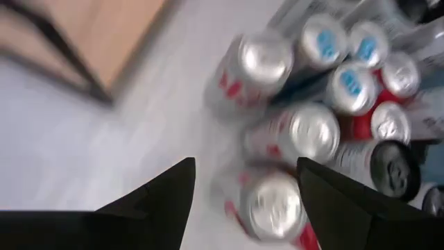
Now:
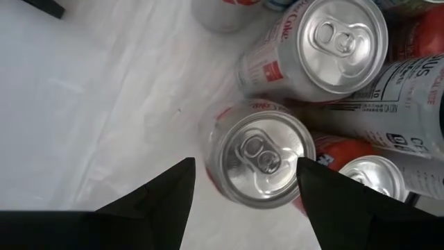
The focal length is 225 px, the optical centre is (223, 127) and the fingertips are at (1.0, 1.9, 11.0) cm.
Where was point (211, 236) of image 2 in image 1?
out of view
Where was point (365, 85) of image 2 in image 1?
[330, 157]
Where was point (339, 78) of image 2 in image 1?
[315, 153]
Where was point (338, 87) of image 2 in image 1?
[315, 158]
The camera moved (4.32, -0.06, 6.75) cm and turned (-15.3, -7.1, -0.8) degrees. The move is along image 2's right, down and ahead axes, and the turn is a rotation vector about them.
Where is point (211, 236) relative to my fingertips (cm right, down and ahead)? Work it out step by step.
In image 1: out of view, so can't triangulate
Depth: about 23.8 cm
Right of the camera = (x - centre x) * depth / focal length = (211 - 223) * 23.8 / 225 = -1.3 cm
Down from the camera = (y - centre y) * depth / focal length = (236 - 127) * 23.8 / 225 = 11.5 cm
From the fingertips = (right, down, depth) - fingertips = (-1.3, 11.5, 23.8) - (1.0, 1.9, 11.0) = (-2.3, 9.6, 12.8) cm
Would closing now pinch that exact spot? no
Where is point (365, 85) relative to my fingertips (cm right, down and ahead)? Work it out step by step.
In image 1: (330, 157)
Lens distortion: small, but the point shifts too little to triangulate reliably
Depth: about 12.1 cm
Right of the camera = (x - centre x) * depth / focal length = (365 - 223) * 12.1 / 225 = 7.6 cm
Down from the camera = (y - centre y) * depth / focal length = (85 - 127) * 12.1 / 225 = -2.3 cm
From the fingertips = (right, down, depth) - fingertips = (7.6, -2.3, 12.1) - (1.0, 1.9, 11.0) = (6.6, -4.2, 1.1) cm
Would closing now pinch that exact spot? no
